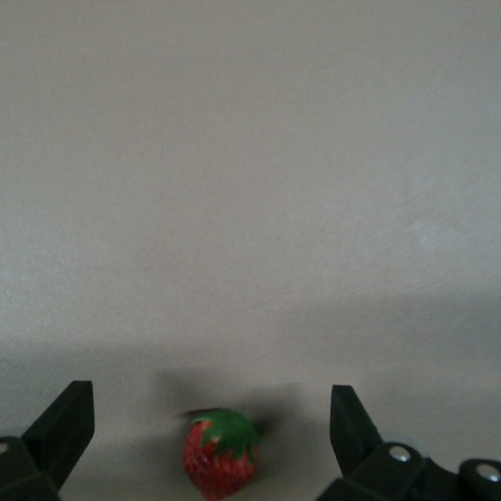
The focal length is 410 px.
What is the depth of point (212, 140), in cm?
19.4
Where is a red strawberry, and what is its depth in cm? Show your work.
Pixel: (219, 458)
Endpoints: (183, 455), (257, 455)
Size in the image = 257 - 183 = 74 px
Physical size ~ 3.0 cm
Depth = focal length * physical size / size in the image = 410 * 3.0 / 74 = 16.6 cm
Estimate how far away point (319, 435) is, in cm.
17.9
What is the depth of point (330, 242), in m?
0.19
